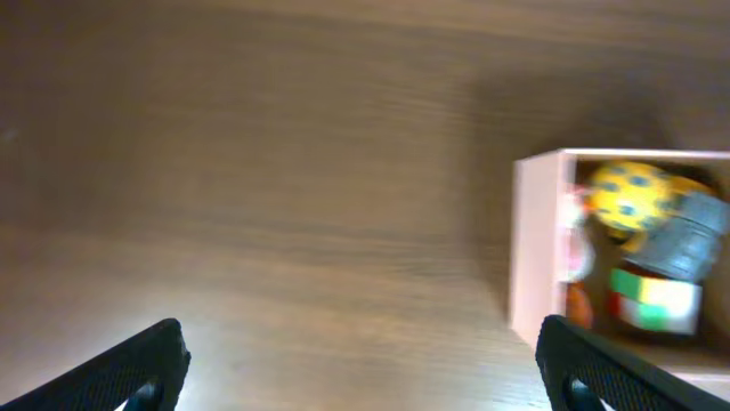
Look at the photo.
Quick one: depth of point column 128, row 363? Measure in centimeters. The depth is 7.3 centimeters.
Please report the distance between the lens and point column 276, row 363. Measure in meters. The depth is 0.420 meters.
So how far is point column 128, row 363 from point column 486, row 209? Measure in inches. Somewhere around 15.0 inches.
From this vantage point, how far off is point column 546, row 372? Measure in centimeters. About 9.2 centimeters from the camera.
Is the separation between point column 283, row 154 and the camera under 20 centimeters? Nope.
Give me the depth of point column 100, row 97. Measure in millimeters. Point column 100, row 97 sits about 420 millimeters away.
